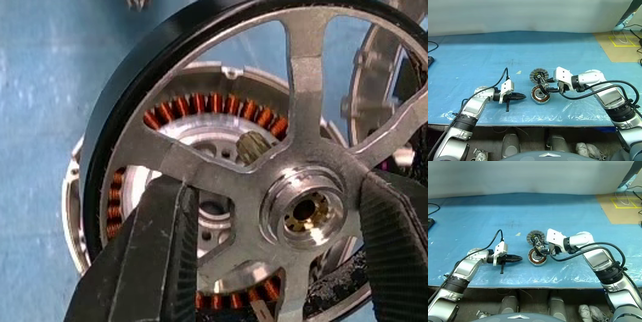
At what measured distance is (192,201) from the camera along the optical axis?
8.5 centimetres

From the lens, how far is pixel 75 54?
0.20m

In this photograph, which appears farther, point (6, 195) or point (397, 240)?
point (6, 195)

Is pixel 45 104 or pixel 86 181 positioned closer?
pixel 86 181

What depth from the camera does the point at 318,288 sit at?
12.0 centimetres

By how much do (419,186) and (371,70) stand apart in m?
0.08

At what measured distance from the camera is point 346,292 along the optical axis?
0.12m

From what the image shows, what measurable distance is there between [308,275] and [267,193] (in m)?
0.03

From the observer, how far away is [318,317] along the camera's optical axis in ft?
0.40

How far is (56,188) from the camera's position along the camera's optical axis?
0.18 metres

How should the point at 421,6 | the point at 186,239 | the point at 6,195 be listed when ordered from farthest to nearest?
the point at 6,195 > the point at 421,6 > the point at 186,239

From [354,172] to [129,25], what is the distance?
0.479 ft

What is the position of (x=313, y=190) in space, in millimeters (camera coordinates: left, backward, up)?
(-19, -92, -6)

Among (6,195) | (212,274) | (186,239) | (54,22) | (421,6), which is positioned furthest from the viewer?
(54,22)

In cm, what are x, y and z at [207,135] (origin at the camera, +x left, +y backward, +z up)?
(0.2, -14.7, 0.8)

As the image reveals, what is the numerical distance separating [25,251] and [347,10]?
13.6 centimetres

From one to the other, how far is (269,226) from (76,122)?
0.388ft

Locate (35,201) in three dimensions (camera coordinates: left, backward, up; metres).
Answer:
(0.064, -0.177, -0.015)

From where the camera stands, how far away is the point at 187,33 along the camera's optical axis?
0.08 meters

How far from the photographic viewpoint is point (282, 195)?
0.301 feet

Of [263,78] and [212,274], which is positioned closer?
[212,274]

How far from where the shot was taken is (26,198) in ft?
0.58
